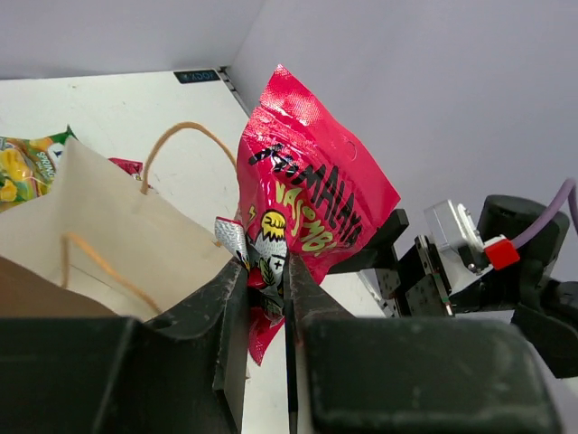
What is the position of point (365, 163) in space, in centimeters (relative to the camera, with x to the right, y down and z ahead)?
(3.7, -2.5, 15.6)

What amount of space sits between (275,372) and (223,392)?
1.718ft

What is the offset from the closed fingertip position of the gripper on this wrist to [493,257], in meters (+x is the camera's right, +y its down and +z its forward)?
(0.168, 0.012, 0.122)

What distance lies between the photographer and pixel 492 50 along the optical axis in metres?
0.513

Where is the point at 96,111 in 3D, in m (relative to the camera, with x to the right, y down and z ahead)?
(-0.321, -0.188, 0.607)

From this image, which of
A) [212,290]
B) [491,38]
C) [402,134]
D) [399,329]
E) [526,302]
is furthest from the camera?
[402,134]

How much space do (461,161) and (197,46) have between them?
56.7 centimetres

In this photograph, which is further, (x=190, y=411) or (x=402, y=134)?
(x=402, y=134)

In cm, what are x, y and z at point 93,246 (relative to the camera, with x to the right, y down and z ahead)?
(-20.3, 2.8, 37.9)

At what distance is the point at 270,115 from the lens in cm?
13.1

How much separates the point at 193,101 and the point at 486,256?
25.20 inches

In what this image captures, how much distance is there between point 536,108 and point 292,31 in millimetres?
469

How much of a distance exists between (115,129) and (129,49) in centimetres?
16.1

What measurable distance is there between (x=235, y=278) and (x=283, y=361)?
1.663 feet

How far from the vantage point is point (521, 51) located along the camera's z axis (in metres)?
0.490

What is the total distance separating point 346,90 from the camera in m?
0.692

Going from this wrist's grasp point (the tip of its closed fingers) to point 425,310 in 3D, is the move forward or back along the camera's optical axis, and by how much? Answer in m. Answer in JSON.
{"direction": "forward", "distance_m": 0.173}

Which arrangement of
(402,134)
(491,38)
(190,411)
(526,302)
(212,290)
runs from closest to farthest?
(190,411) < (212,290) < (526,302) < (491,38) < (402,134)

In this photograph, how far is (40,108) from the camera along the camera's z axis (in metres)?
0.557

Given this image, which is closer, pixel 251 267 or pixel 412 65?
pixel 251 267

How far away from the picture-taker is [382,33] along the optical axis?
2.006ft

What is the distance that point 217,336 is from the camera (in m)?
0.069

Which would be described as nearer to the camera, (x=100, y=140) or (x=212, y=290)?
(x=212, y=290)

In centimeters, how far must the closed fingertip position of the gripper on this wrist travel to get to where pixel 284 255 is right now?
2.4

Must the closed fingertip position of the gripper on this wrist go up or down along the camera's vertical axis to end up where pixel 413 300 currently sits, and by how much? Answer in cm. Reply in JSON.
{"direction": "down", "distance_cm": 6.0}

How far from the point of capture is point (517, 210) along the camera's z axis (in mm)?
325

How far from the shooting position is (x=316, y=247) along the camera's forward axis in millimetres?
150
